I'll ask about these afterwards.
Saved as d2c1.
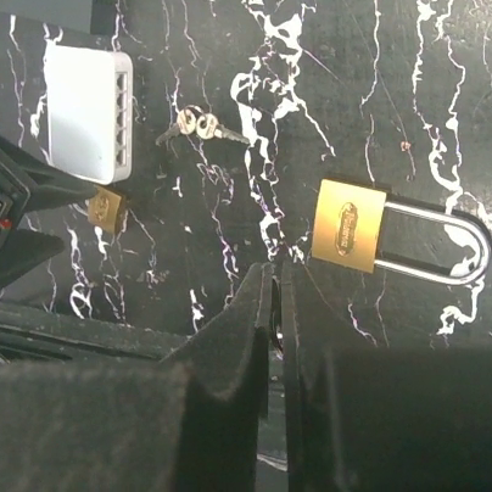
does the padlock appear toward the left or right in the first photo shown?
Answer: Right.
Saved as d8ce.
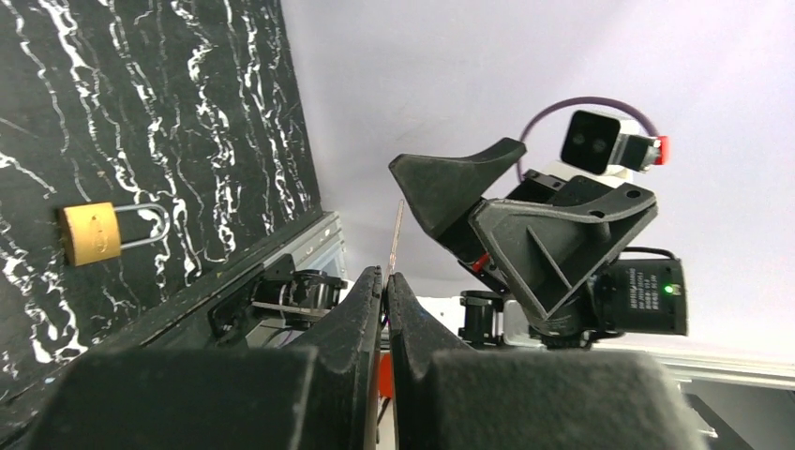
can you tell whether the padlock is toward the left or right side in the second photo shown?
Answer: Left.
